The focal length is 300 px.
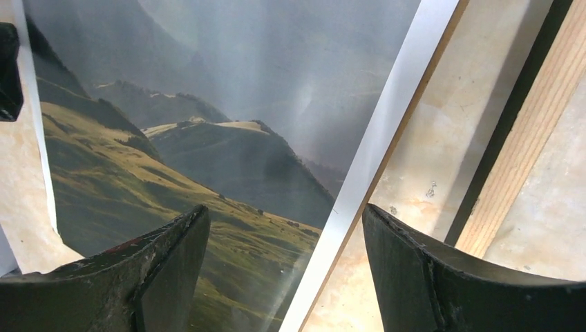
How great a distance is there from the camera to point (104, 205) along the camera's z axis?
11.26 inches

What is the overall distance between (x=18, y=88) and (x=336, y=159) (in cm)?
24.3

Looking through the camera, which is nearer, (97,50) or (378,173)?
(378,173)

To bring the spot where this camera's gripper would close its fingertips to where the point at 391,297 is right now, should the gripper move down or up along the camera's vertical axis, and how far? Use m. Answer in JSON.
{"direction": "down", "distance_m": 0.026}

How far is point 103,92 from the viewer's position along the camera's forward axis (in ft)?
0.746

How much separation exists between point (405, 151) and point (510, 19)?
73mm

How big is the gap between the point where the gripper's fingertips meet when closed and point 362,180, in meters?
0.052

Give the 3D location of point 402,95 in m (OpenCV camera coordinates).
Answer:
(0.055, -0.037, 0.149)

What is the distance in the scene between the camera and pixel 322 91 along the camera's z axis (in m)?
0.164

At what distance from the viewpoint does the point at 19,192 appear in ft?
1.141

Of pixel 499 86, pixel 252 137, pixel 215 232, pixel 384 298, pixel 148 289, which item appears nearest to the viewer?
pixel 148 289

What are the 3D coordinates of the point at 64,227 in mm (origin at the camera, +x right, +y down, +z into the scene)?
(-259, 68, 335)

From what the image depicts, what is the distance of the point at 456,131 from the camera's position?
0.492 ft

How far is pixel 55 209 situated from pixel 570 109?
17.19 inches

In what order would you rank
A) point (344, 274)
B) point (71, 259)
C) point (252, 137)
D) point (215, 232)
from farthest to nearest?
1. point (71, 259)
2. point (215, 232)
3. point (344, 274)
4. point (252, 137)

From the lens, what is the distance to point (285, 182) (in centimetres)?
19.6

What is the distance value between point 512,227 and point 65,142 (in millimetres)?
348

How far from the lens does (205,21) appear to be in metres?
0.175

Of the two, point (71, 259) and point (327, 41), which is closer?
point (327, 41)

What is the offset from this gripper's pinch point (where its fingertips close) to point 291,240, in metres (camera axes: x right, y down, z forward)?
(0.003, 0.031, 0.064)

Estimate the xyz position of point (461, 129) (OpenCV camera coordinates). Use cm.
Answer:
(8.4, -1.9, 14.9)

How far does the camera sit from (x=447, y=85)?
0.471ft

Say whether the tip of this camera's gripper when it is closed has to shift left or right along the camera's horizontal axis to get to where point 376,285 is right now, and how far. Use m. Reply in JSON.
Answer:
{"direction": "right", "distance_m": 0.039}

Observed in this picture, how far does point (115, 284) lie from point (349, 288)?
0.590 feet

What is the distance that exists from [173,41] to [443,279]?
195mm

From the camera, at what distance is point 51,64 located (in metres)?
0.236

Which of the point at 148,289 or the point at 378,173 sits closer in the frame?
the point at 148,289
